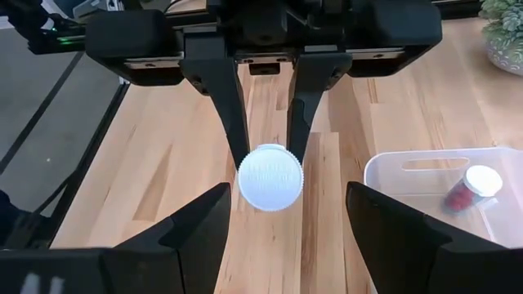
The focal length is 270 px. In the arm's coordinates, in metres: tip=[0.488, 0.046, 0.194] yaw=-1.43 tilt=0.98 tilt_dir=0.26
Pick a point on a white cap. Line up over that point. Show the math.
White cap: at (270, 177)
Spot straight below the gripper: (292, 191)
Gap right in the picture ~ -0.008 m
Gap up in the picture ~ 0.002 m
Picture right, in the arm's axes = (cos(yaw), sin(yaw)) = (cos(-1.43), sin(-1.43)) = (0.140, -0.990)
Picture up, in the arm's axes = (-sin(yaw), cos(yaw)) = (0.990, 0.140)
Move = gap right * picture right + gap up * picture up = -0.008 * (0.140, -0.990) + 0.002 * (0.990, 0.140) = (0.001, 0.008) m
Target = tip + move = (0.488, 0.046) + (0.001, 0.008) = (0.489, 0.054) m
Distance to move = sqrt(0.001**2 + 0.008**2) = 0.008 m
Lined up to begin with (within 0.02 m)? 0.008 < 0.02, so yes
